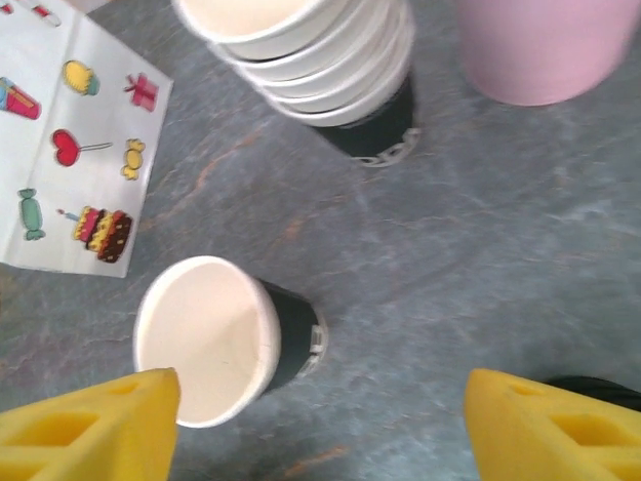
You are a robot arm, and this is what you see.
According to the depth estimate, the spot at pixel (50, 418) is 7.1 cm from the camera.
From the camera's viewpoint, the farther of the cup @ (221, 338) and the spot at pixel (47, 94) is the spot at pixel (47, 94).
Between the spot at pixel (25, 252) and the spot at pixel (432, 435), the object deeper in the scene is the spot at pixel (25, 252).
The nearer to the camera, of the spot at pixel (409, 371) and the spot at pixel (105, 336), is the spot at pixel (409, 371).
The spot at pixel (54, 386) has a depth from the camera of 40.2 cm.
